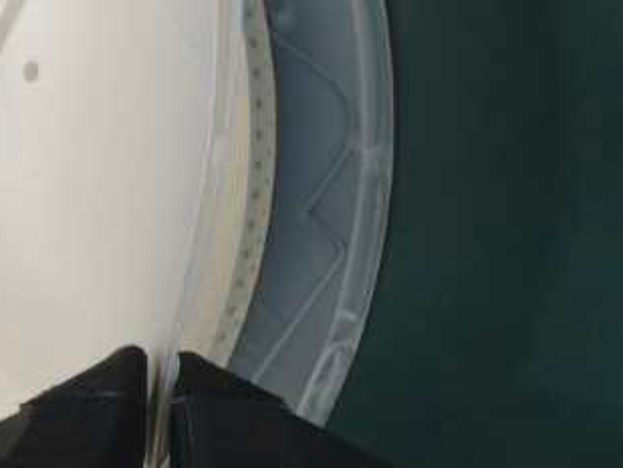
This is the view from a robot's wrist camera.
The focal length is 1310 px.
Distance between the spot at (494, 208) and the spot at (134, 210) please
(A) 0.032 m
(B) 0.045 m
B
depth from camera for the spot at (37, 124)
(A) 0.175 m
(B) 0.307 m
A
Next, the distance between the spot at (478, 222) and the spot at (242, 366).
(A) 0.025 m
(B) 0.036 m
B
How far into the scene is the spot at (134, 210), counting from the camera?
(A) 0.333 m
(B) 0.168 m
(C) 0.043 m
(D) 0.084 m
B
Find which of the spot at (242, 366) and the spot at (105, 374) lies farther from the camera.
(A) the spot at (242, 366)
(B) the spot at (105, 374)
A
